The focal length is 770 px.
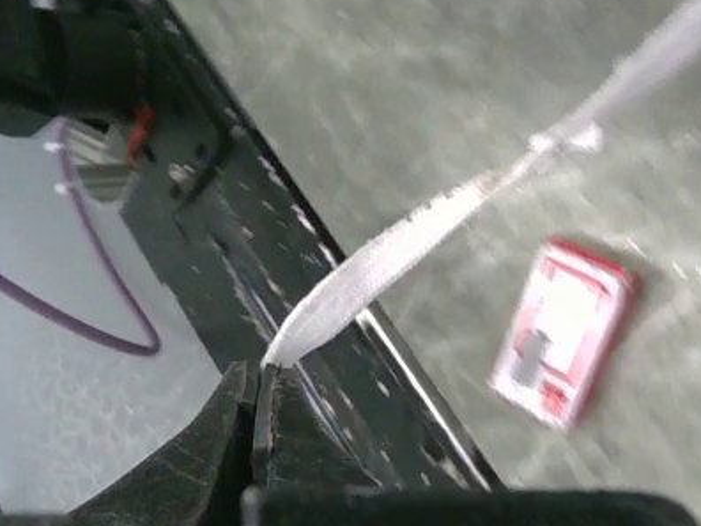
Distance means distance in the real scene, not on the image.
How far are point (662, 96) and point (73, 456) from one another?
20.52 inches

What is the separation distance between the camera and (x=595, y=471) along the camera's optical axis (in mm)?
323

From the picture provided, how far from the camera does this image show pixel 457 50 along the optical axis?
341mm

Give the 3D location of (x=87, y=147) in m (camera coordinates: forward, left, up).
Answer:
(0.518, 0.181, 0.079)

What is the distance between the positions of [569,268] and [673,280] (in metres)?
0.04

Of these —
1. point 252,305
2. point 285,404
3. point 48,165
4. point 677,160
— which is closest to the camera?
point 285,404

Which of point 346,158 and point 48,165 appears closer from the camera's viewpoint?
point 346,158

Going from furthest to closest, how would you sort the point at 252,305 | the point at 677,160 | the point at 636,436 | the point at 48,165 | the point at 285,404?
the point at 48,165 > the point at 252,305 > the point at 636,436 > the point at 677,160 > the point at 285,404

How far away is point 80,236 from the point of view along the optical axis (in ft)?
1.82

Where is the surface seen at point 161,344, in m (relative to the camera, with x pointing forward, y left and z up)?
(0.506, 0.127, -0.055)

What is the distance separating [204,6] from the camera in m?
0.44

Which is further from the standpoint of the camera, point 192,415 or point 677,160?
point 192,415

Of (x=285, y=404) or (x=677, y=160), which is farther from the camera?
(x=677, y=160)

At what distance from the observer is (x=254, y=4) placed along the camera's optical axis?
0.42 meters

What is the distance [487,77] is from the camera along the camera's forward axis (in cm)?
33.3

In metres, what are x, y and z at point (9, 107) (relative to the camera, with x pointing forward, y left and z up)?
(0.387, 0.177, 0.081)

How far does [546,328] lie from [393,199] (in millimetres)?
100

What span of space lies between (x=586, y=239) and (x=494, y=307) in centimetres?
5.2

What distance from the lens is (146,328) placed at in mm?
506

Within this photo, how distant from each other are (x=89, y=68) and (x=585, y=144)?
278 mm

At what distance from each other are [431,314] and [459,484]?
0.08 m

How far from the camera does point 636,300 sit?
30.4 cm

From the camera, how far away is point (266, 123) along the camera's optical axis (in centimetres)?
42.3
